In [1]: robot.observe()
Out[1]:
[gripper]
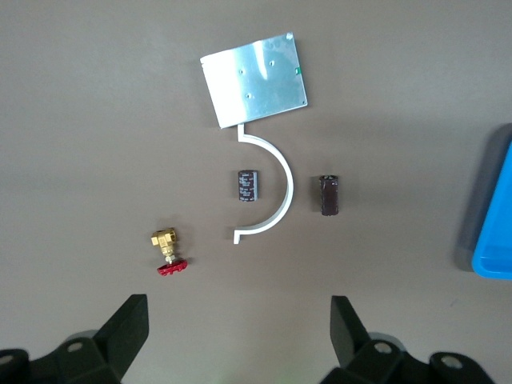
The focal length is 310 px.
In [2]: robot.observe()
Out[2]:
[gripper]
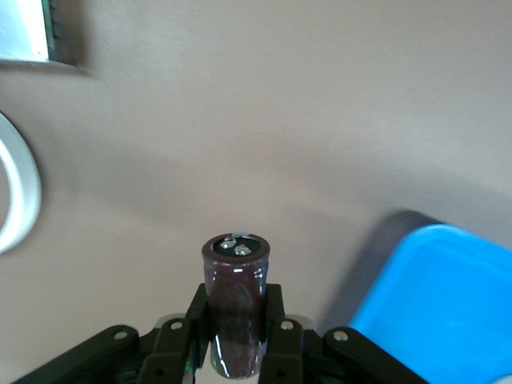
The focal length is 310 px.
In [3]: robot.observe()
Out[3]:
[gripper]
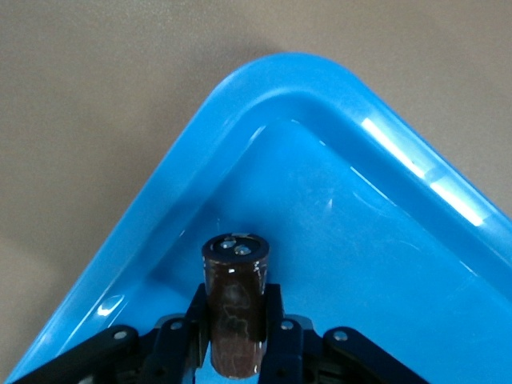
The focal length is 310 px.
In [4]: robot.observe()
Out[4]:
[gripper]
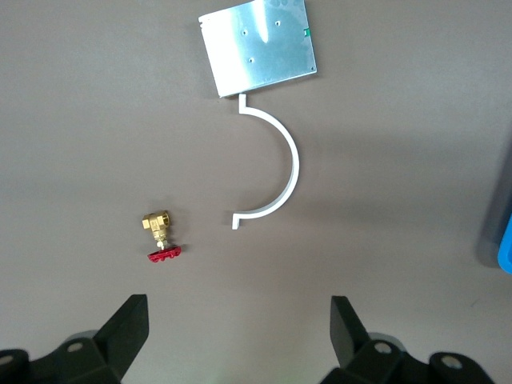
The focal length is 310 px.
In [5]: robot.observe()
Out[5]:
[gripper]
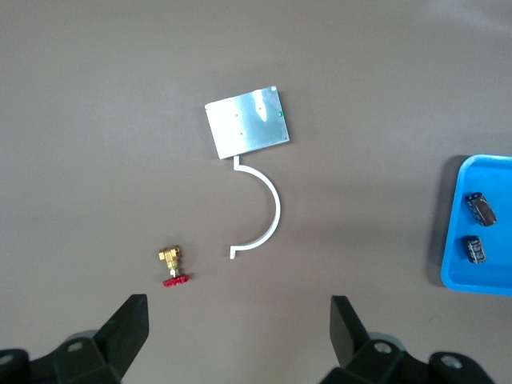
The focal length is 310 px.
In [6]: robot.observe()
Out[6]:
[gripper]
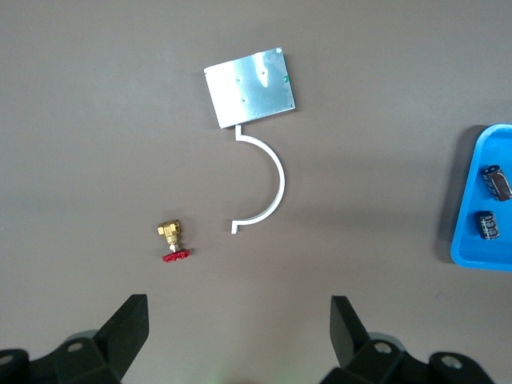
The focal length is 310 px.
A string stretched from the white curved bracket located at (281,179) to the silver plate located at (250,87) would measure 16.6 centimeters.
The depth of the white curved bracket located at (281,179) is 55.5 centimeters.
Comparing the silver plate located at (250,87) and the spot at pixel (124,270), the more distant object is the spot at pixel (124,270).
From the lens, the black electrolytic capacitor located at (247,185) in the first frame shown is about 48.8 centimeters away.
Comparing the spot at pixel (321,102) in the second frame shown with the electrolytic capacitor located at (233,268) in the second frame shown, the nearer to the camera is the electrolytic capacitor located at (233,268) in the second frame shown.
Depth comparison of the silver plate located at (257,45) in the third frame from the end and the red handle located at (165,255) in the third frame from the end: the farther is the red handle.
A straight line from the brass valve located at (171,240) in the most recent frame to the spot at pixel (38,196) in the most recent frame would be 27.8 centimeters long.
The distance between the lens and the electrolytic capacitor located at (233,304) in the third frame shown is 13.0 centimeters.
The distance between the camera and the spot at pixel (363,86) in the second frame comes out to 26.5 centimeters.
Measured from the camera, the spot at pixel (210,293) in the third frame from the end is 53.7 centimeters away.
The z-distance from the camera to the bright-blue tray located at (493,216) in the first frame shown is 49.6 centimeters.
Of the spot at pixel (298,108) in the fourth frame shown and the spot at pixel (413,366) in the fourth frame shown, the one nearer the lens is the spot at pixel (413,366) in the fourth frame shown.
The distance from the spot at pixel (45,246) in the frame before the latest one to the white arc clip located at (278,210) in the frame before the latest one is 48.3 centimeters.
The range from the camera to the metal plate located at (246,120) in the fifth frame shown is 55.1 centimeters.
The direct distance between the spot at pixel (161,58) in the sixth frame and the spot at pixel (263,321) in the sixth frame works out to 54.3 centimeters.
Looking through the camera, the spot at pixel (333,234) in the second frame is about 30.2 centimeters away.
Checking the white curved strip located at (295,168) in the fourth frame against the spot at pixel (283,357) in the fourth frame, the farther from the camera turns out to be the spot at pixel (283,357) in the fourth frame.
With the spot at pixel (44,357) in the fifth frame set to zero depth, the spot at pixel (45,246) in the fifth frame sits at 52.2 centimeters.
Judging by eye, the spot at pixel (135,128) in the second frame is 27.2 centimeters from the camera.
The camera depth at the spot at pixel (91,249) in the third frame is 16.0 centimeters.
